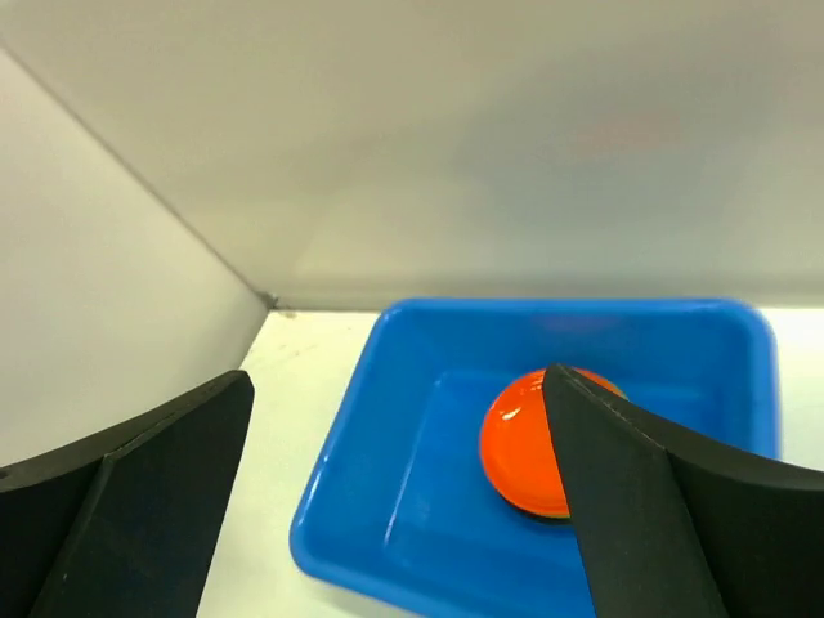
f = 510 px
### is the gripper right of the orange plate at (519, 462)
A) Yes B) No
B

### Advance the TCP 9 inches along its approach direction: would it remain short of the orange plate?
A) No B) Yes
A

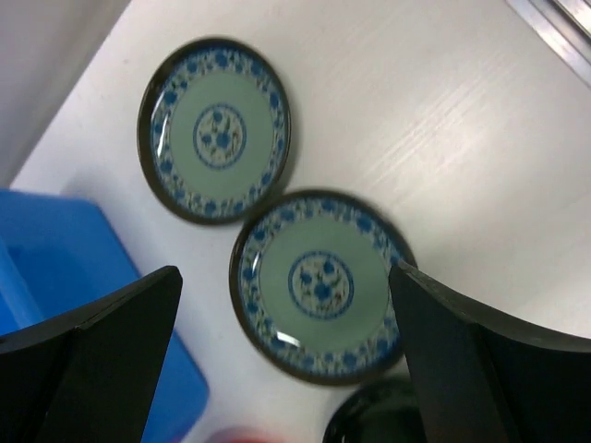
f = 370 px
### is the gripper right of the blue bin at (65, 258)
A) Yes B) No
A

### Advance the TCP 2 inches along its approach direction: would it remain short of the blue-grey plate at (312, 260)?
A) No B) Yes
B

